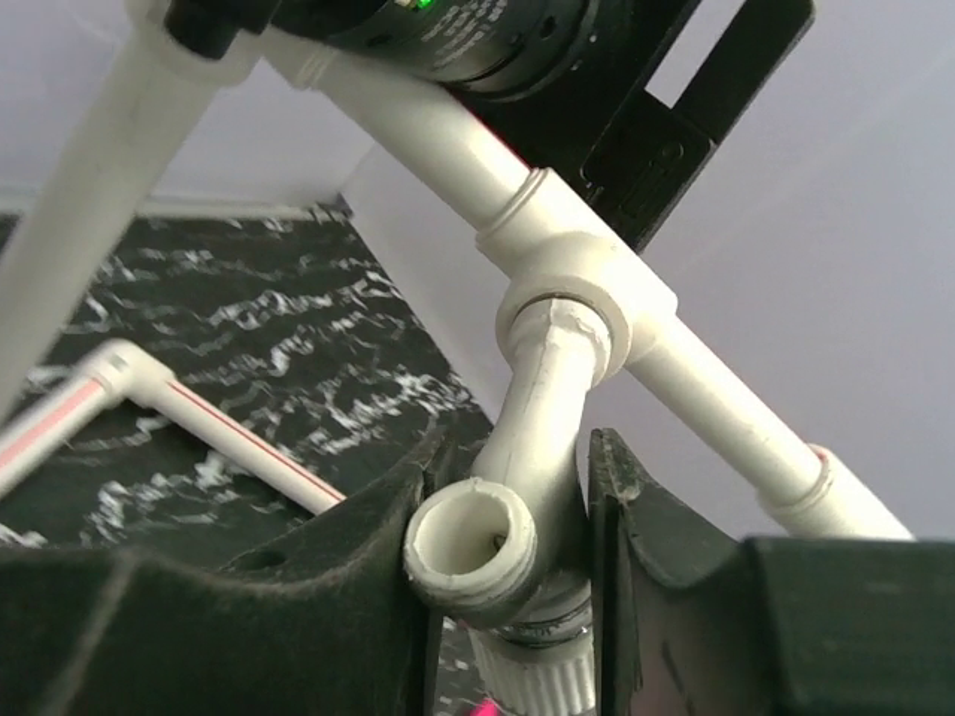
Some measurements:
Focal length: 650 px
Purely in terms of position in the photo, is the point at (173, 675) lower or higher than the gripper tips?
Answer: lower
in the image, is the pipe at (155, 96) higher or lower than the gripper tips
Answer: higher
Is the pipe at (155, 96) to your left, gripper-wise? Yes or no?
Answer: yes
